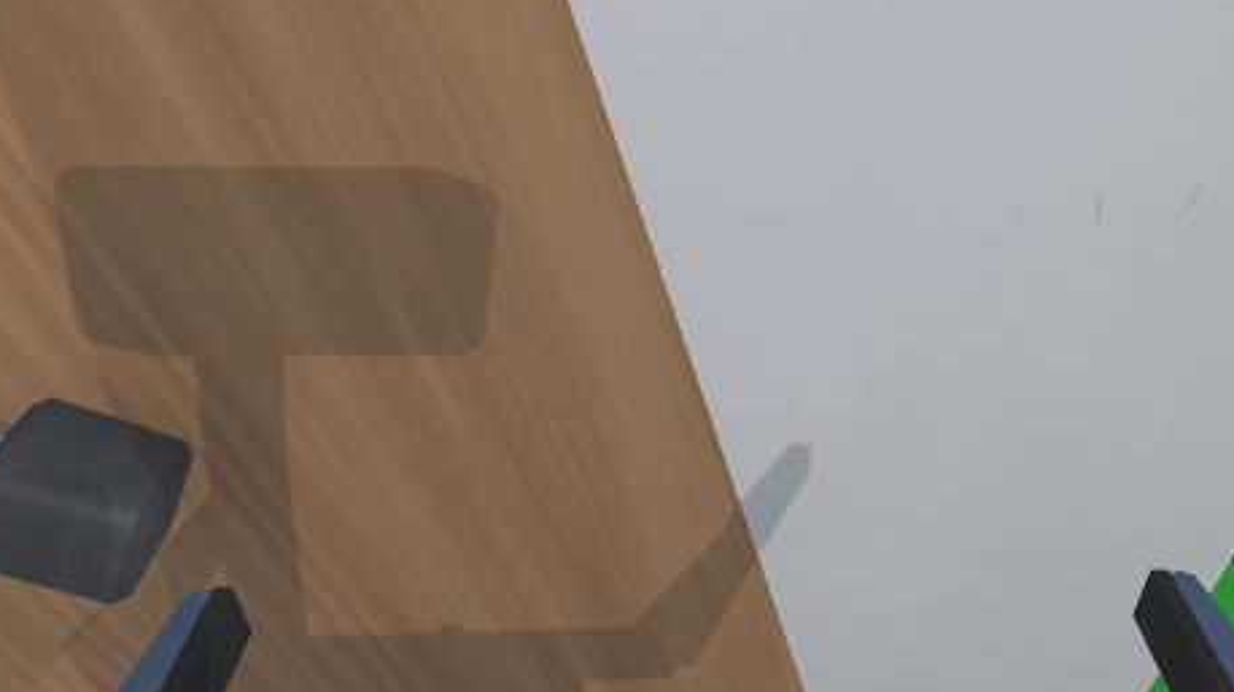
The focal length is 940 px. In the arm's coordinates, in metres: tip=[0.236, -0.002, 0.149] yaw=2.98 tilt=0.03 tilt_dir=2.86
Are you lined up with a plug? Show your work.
Plug: at (57, 496)
Where the gripper would land: (677, 264)
Error right in the image ≈ -0.110 m
Error up in the image ≈ -0.029 m
Image right, in the arm's axes = (cos(yaw), sin(yaw)) = (cos(2.98), sin(2.98)) = (-0.987, 0.161)
Image up, in the arm's axes = (-sin(yaw), cos(yaw)) = (-0.161, -0.987)
Move = error right * image right + error up * image up = -0.110 * (-0.987, 0.161) + (-0.029) * (-0.161, -0.987) = (0.113, 0.011) m
Target = tip + move = (0.236, -0.002) + (0.113, 0.011) = (0.349, 0.009) m
Distance to move = sqrt(0.113^2 + 0.011^2) = 0.114 m
Lined up (within 0.02 m)? 0.114 >= 0.02, so no
